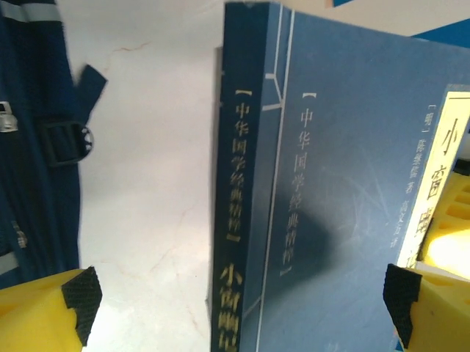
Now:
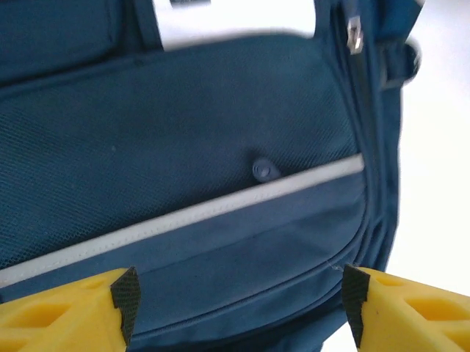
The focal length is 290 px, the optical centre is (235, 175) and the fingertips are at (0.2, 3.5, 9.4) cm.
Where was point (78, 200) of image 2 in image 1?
out of view
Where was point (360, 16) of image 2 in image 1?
[9, 103]
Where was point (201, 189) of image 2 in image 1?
out of view
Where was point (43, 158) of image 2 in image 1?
out of view
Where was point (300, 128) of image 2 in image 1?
out of view
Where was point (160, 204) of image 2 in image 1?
out of view
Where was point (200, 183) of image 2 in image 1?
out of view
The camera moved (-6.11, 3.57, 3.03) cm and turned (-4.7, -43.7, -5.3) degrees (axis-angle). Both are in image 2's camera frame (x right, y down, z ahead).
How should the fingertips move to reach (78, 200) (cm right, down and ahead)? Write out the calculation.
Match in image 1: out of view, so can't triangulate
Depth by eye ≈ 16.4 cm
Right of the camera = (x − centre x) × depth ÷ focal length = (78 − 235) × 16.4 ÷ 290 = -8.9 cm
Down from the camera = (y − centre y) × depth ÷ focal length = (200 − 175) × 16.4 ÷ 290 = 1.4 cm
From the fingertips = (right, down, depth) − fingertips = (-8.9, 1.4, 16.4) − (0.2, 3.5, 9.4) = (-9.1, -2.1, 7.0) cm
Would closing now pinch that exact spot? no
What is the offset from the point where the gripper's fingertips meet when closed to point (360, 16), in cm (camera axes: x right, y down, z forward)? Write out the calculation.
Match in image 1: (9, 103)
Lens distortion: small
With the camera's turn undone = (9, 103) rotated by (4.7, 43.7, 5.3) degrees = (269, 86)
Parallax in x = 269 − 360 = -91 px
Pixels from centre = 269 − 235 = 34 px
Depth = (focal length × move right − pixels from centre × move ahead) ÷ parallax = (290 × (-6.11) − 34 × 3.03) ÷ (-91) = (-1771.9 − 103.02) ÷ (-91) = -1874.92 ÷ (-91) = 20.6 cm
Right of the camera ≈ 9.0 cm
Down from the camera ≈ -11.5 cm
From the fingertips = (right, down, depth) − fingertips = (9.0, -11.5, 20.6) − (0.2, 3.5, 9.4) = (8.8, -15.0, 11.2) cm
Would closing now pinch that exact spot? no
